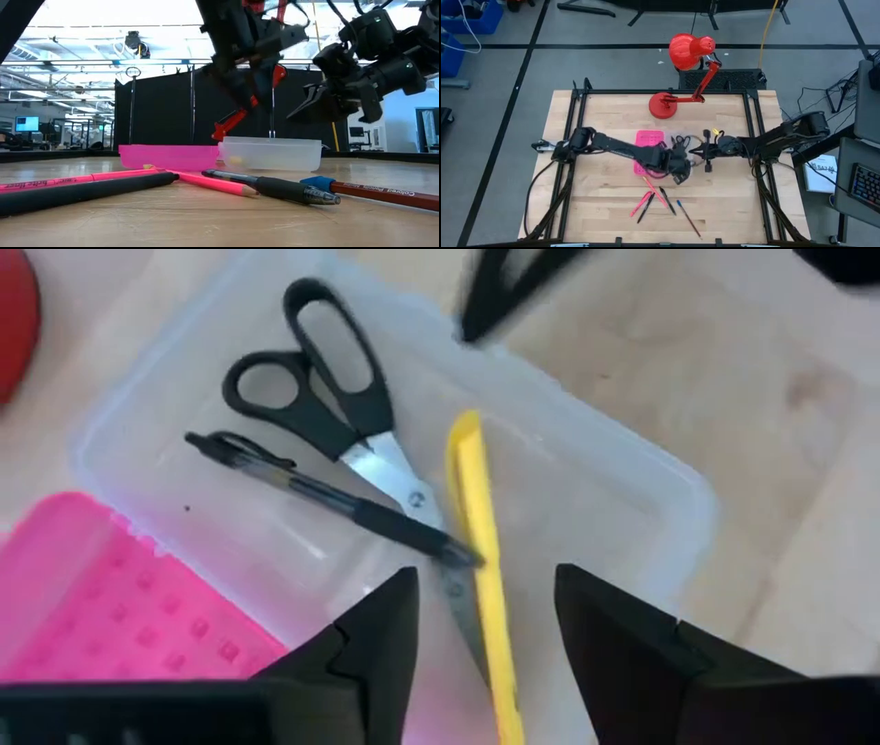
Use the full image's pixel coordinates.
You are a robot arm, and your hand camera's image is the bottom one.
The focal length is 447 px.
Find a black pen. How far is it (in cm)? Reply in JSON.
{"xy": [331, 504], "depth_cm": 18.3}
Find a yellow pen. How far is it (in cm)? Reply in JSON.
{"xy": [482, 566], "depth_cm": 17.0}
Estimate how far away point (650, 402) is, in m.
0.189
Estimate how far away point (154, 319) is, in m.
0.216
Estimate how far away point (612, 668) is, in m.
0.078
